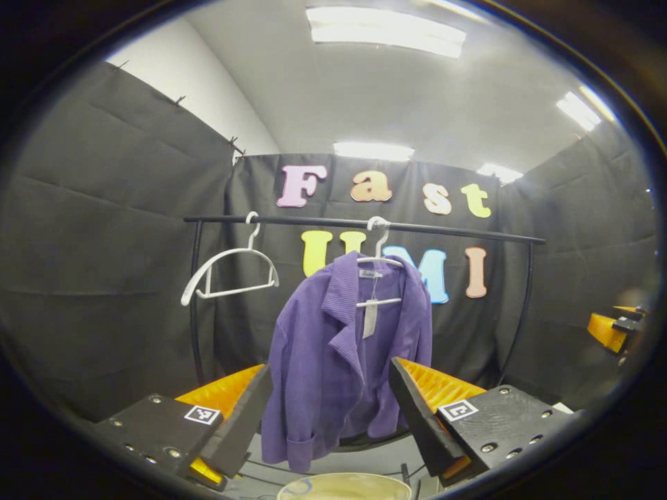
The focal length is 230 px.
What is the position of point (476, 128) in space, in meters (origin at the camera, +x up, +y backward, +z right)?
(1.625, -1.809, 1.701)

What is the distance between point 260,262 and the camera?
1.101 m

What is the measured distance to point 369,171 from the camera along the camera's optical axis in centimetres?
127.5

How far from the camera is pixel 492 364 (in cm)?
91.3

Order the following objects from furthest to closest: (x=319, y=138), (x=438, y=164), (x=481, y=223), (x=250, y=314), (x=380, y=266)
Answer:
(x=319, y=138)
(x=438, y=164)
(x=481, y=223)
(x=250, y=314)
(x=380, y=266)

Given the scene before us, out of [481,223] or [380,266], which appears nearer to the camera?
[380,266]

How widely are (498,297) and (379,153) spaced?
246.6 cm

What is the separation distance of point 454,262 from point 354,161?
0.906 meters

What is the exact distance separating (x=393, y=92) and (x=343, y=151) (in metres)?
1.233

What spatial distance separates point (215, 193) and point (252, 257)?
50.7 centimetres

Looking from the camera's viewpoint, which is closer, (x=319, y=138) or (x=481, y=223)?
(x=481, y=223)

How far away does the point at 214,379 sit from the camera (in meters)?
0.855

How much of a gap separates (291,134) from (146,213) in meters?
2.360

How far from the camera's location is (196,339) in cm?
49.1

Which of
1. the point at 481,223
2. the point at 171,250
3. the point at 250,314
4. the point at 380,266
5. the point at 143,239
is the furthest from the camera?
the point at 481,223

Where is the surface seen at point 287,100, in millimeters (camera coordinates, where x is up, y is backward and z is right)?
(1796, -1792, -458)

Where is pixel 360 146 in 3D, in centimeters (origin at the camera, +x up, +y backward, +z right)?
(158.0, -268.6, 37.6)

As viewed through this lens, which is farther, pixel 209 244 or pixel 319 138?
pixel 319 138

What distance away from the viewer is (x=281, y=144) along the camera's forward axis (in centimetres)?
269.8

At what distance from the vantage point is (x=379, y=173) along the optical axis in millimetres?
1265

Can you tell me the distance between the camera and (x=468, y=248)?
1.090 metres

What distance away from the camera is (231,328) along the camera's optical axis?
980 millimetres

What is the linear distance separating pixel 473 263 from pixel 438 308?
0.356 m
